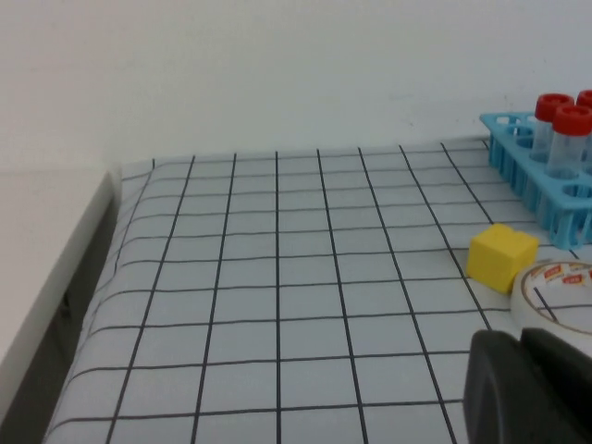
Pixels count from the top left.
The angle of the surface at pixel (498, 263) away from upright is 4°.
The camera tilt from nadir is 59°.
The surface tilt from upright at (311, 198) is 90°.
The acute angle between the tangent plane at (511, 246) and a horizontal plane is 3°.
